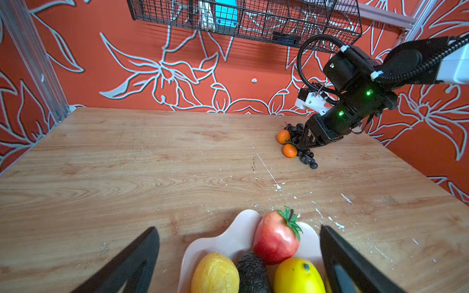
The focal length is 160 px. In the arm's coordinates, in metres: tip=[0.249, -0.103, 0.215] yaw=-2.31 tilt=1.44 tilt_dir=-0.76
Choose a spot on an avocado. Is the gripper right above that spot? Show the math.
Avocado: pixel (254, 283)
Where the gripper would land: below the picture
Error right in the picture ~ 0.045 m
Error up in the picture ~ 0.023 m
Picture right, in the arm's axes = (cos(yaw), sin(yaw)) = (cos(-2.31), sin(-2.31)) = (-0.674, -0.739)
Picture up, in the arm's axes = (-sin(yaw), cos(yaw)) = (0.739, -0.674)
Move = error right * picture right + error up * picture up = 0.045 * (-0.674, -0.739) + 0.023 * (0.739, -0.674) = (-0.013, -0.049) m
New position = tip + move = (0.249, -0.103) + (-0.013, -0.049) = (0.236, -0.152) m
Length of the move = sqrt((-0.013)**2 + (-0.049)**2) = 0.051 m
Lined up (within 0.02 m)? 0.051 >= 0.02, so no
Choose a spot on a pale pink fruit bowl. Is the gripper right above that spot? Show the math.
Pale pink fruit bowl: pixel (232, 244)
Where the gripper would land: below the picture
Error right in the picture ~ 0.020 m
Error up in the picture ~ 0.076 m
Picture right, in the arm's axes = (cos(yaw), sin(yaw)) = (cos(-2.31), sin(-2.31)) = (-0.674, -0.739)
Picture up, in the arm's axes = (-sin(yaw), cos(yaw)) = (0.739, -0.674)
Move = error right * picture right + error up * picture up = 0.020 * (-0.674, -0.739) + 0.076 * (0.739, -0.674) = (0.043, -0.066) m
New position = tip + move = (0.249, -0.103) + (0.043, -0.066) = (0.292, -0.169) m
Length of the move = sqrt(0.043**2 + (-0.066)**2) = 0.079 m
Lined up (within 0.02 m)? 0.079 >= 0.02, so no
